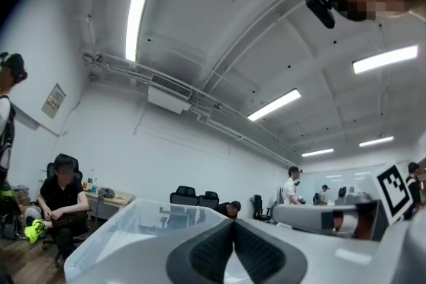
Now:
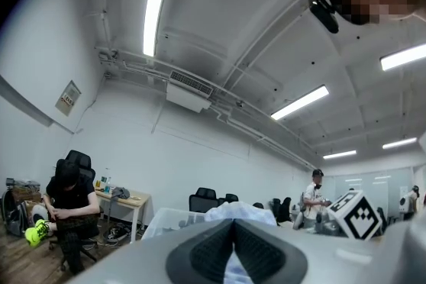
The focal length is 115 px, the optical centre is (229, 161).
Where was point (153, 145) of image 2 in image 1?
[135, 146]
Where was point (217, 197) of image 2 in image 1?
[197, 194]
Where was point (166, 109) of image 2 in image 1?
[148, 111]
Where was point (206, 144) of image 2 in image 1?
[187, 144]
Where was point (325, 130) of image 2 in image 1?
[303, 129]
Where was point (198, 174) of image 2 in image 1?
[178, 173]
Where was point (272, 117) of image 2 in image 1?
[249, 118]
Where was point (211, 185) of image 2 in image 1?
[191, 184]
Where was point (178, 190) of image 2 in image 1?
[159, 188]
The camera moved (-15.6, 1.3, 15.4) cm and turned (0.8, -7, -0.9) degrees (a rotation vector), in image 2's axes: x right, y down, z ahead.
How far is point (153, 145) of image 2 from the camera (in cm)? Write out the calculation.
Same point in image 1: (135, 146)
Lens distortion: too large to triangulate
Depth by eye: about 219.2 cm
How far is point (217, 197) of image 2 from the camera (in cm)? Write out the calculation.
Same point in image 1: (197, 194)
Lens distortion: small
With the camera's turn undone = (197, 194) rotated by (-0.8, 7, 0.9) degrees = (211, 194)
Disparity in x = 211 - 217 = -6 px, too small to triangulate
Depth by eye: about 275.6 cm
